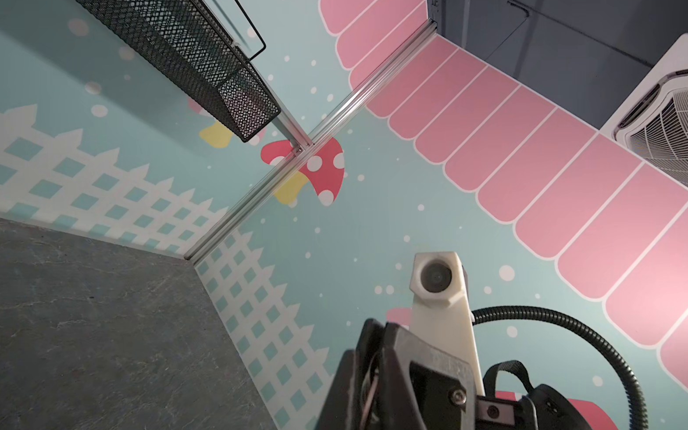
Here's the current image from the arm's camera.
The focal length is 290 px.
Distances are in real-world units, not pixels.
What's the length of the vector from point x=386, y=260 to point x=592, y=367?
Somewhere around 0.430 m.
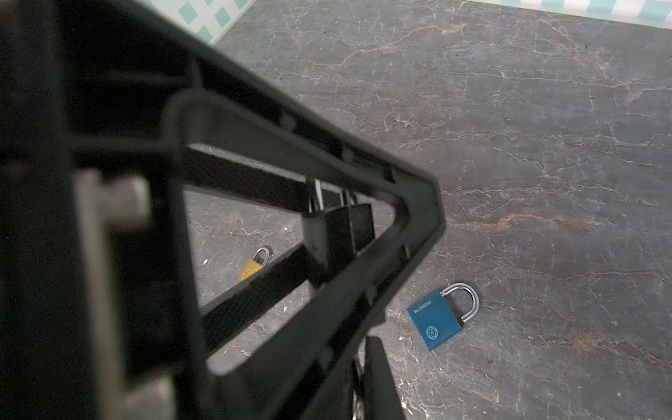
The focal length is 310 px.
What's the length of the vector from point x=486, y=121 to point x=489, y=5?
Somewhere around 0.205 m.
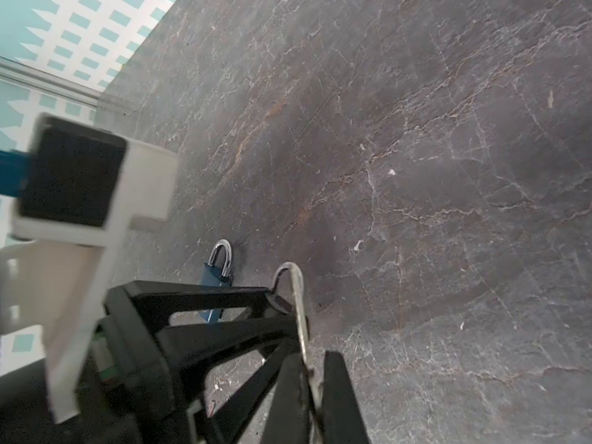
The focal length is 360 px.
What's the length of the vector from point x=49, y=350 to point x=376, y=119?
Somewhere around 0.195 m.
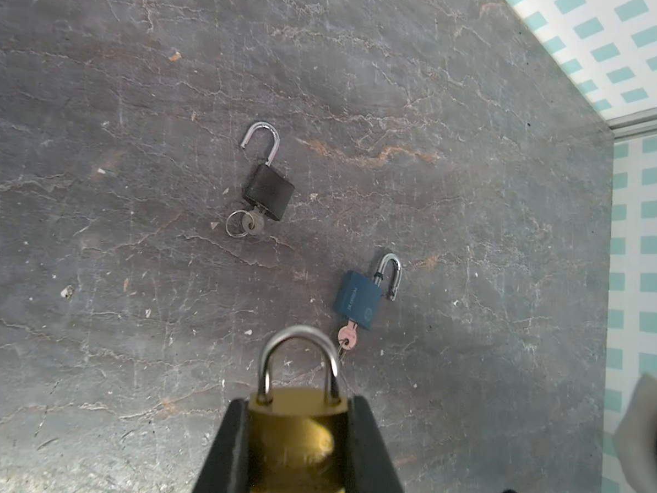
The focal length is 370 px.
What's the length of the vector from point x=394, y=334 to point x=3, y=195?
Somewhere around 0.309 m.
